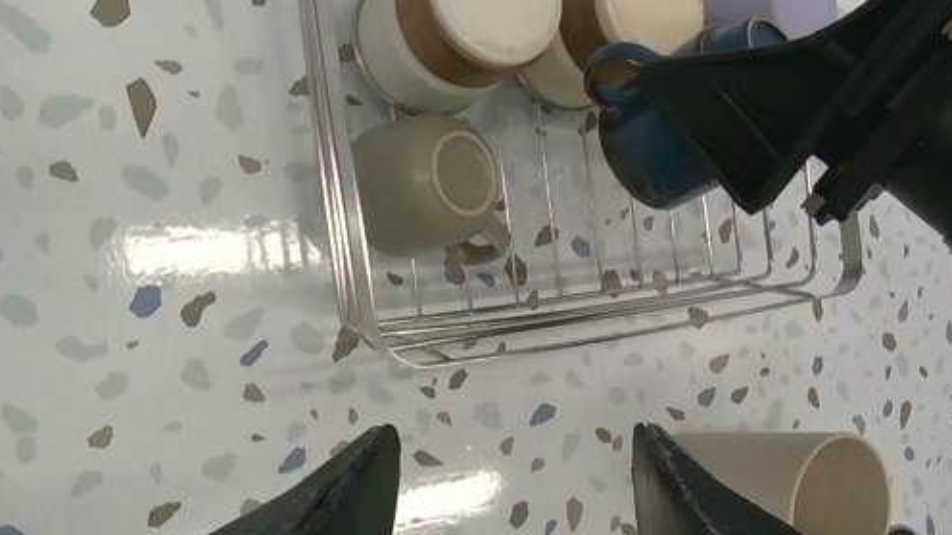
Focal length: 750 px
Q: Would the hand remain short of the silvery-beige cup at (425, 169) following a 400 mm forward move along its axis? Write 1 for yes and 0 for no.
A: 0
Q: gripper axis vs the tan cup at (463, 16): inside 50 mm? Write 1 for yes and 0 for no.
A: 1
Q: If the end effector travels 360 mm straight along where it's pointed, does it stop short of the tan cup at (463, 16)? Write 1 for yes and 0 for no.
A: 0
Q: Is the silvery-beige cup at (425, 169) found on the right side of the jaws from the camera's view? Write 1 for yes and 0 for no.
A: 0
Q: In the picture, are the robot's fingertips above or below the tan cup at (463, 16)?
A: below
